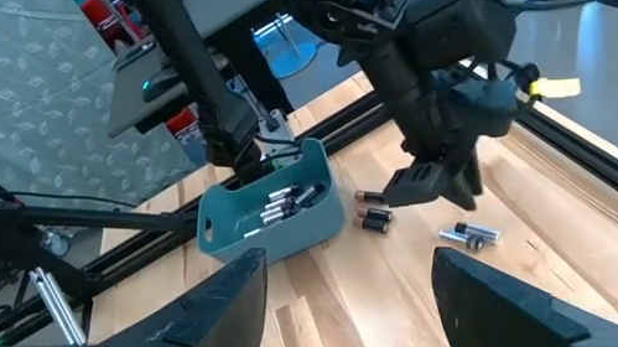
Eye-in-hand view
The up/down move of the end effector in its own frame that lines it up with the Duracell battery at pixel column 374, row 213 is 16 centimeters down.
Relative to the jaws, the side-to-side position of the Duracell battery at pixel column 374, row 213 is 7 centimeters to the right.
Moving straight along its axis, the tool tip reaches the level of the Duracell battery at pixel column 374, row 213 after 40 centimeters.
